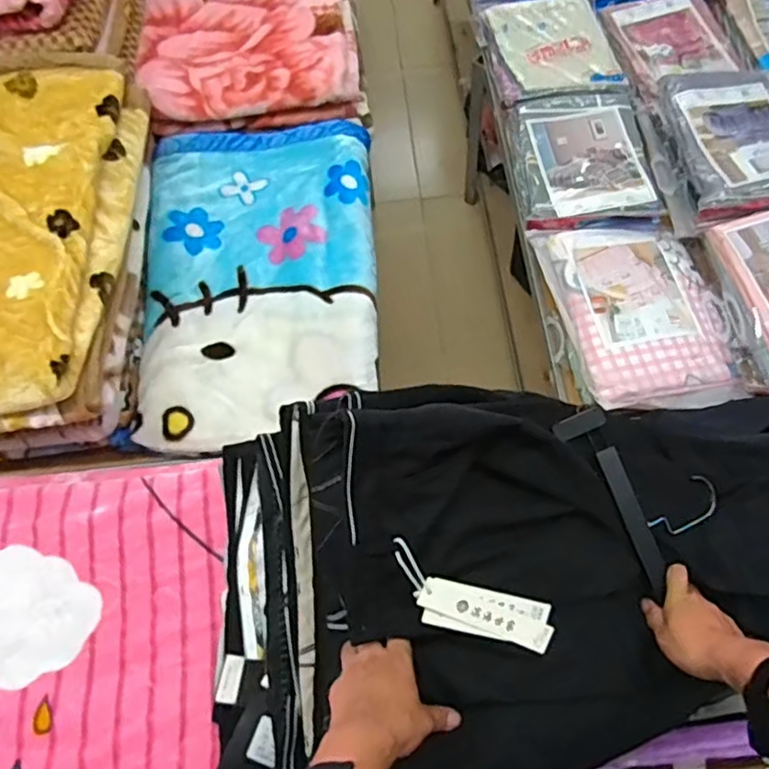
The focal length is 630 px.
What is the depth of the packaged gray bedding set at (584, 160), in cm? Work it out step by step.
Endpoints: (509, 160), (647, 161)
Actual span ≈ 28.6 cm
Span in the image = sqrt((647 - 509)^2 + (161 - 160)^2) = 138 px
Distance = focal length * actual span / span in the image = 630 * 28.6 / 138 = 130.6 cm
